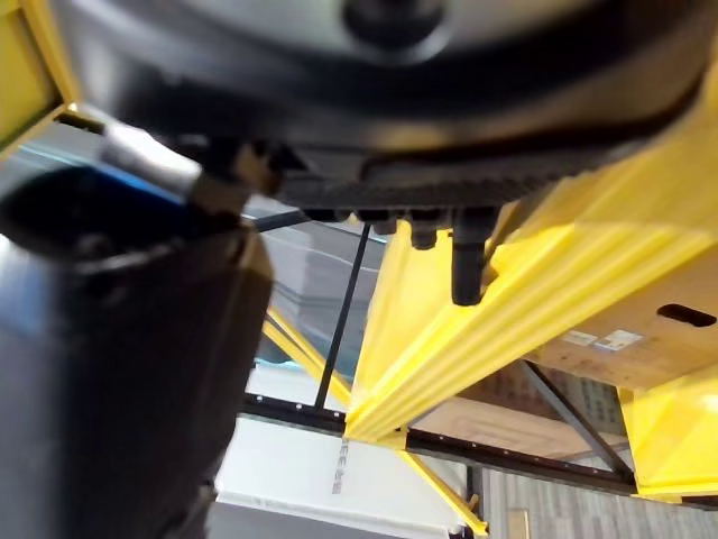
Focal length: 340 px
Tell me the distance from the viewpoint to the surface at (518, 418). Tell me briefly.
Close to 66.4 cm.
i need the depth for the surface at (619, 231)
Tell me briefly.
I'd say 10.9 cm.
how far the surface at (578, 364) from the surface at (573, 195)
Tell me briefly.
That's roughly 51.7 cm.
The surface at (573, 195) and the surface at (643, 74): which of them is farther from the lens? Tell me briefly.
It's the surface at (573, 195).
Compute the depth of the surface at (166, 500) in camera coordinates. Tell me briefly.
The camera is 6.0 cm from the surface at (166, 500).
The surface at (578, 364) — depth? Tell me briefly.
52.7 cm.
